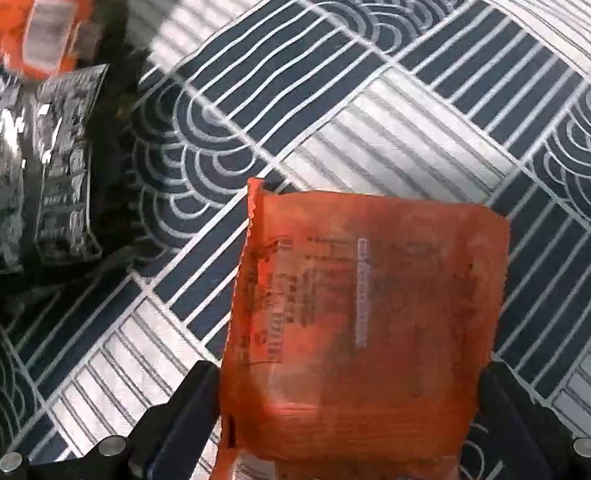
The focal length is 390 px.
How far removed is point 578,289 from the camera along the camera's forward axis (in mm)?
129

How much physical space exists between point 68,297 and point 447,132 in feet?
0.580

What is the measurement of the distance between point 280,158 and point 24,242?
11.2 cm

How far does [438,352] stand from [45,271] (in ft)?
0.477

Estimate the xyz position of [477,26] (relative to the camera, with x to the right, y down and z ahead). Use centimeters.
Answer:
(8.7, -11.1, 16.0)

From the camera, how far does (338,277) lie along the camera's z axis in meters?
0.117

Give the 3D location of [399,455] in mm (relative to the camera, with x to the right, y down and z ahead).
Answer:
(29, 64, 101)

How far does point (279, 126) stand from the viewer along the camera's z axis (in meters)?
0.160

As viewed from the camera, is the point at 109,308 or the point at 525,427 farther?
the point at 109,308

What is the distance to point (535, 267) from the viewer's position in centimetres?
13.5

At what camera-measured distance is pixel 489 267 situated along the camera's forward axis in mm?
115

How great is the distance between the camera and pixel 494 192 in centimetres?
14.4

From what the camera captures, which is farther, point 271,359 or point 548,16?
point 548,16

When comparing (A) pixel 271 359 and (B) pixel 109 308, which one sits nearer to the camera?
(A) pixel 271 359

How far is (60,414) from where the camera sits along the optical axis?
0.131 m

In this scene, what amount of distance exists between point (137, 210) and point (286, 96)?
79 mm

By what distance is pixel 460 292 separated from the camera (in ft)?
0.371

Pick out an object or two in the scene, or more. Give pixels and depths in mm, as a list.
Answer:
- flat red bag (368,333): 111 mm
